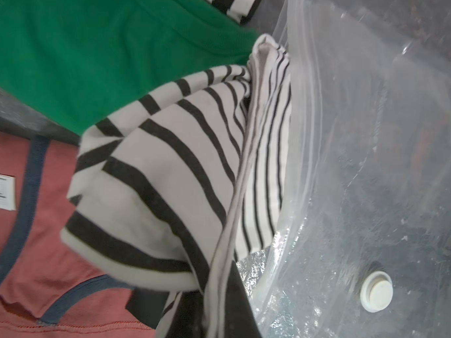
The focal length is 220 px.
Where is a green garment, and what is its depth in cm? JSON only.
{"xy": [81, 35], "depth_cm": 21.9}
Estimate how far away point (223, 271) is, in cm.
7.5
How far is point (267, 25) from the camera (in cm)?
26.7
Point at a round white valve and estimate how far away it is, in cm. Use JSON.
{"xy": [376, 289], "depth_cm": 31.3}
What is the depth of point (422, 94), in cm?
31.8
